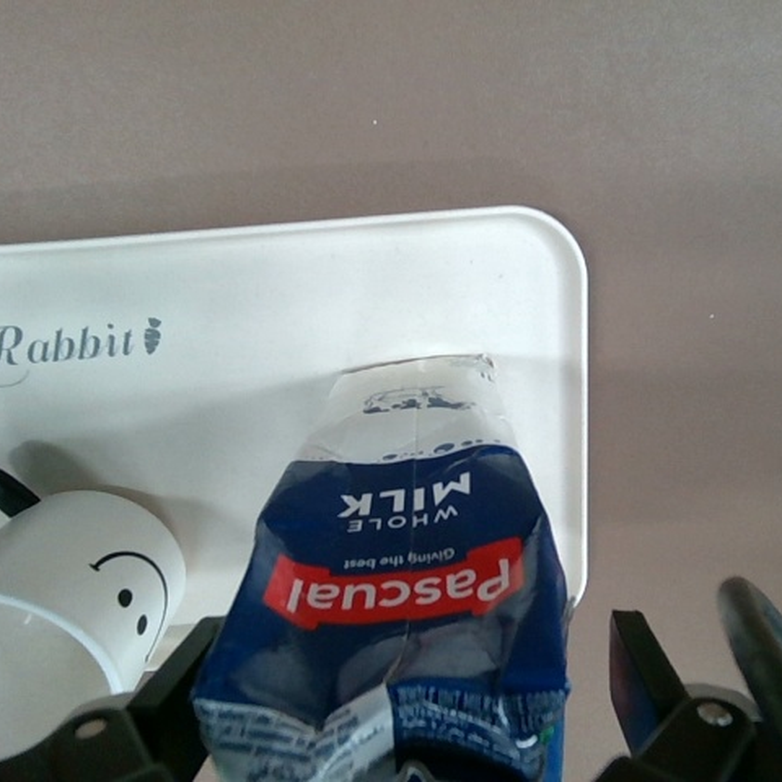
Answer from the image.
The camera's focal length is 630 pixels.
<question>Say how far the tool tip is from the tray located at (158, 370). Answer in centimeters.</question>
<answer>19.0 cm</answer>
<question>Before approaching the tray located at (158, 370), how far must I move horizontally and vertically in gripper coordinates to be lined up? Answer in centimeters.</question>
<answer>12.7 cm left and 5.6 cm up</answer>
